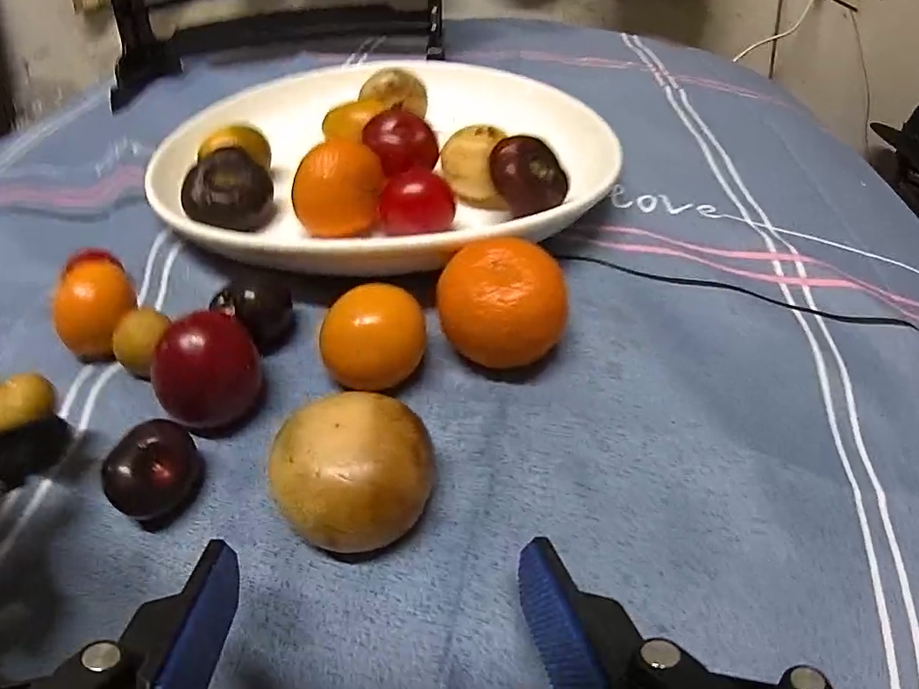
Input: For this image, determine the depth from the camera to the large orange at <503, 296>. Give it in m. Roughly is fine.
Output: 0.17
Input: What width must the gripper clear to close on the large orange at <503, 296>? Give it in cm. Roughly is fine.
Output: 4
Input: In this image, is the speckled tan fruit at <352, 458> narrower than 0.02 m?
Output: No
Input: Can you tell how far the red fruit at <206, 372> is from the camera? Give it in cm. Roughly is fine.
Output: 16
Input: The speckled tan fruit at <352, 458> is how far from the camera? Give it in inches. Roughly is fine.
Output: 5
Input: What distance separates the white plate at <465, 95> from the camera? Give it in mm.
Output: 325
